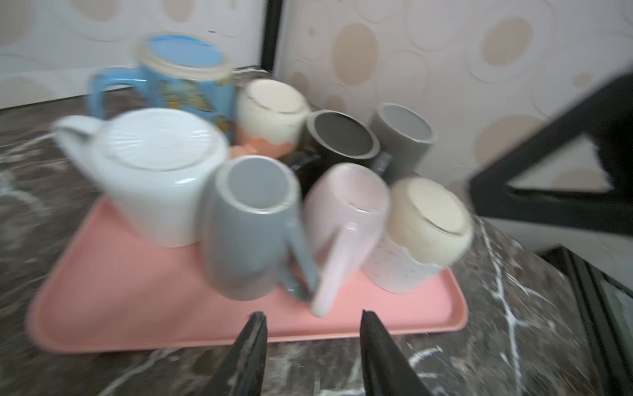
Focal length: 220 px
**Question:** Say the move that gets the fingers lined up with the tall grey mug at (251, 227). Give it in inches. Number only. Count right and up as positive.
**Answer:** [-1.5, 0.4]

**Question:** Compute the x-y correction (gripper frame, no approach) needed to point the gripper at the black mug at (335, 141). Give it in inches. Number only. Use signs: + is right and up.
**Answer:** [1.0, 1.4]

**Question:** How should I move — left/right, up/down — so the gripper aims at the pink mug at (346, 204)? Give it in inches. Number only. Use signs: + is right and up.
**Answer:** [1.0, 0.4]

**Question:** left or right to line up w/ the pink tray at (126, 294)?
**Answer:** left

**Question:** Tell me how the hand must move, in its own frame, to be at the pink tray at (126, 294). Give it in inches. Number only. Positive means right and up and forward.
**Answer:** [-5.8, -2.2, 2.6]

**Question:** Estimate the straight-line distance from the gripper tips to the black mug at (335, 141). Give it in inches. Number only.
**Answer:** 6.7

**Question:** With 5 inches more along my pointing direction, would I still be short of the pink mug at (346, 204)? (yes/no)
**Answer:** no

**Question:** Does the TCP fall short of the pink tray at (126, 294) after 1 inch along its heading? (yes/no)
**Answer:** yes

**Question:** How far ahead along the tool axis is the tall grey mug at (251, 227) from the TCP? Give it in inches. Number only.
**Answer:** 2.2

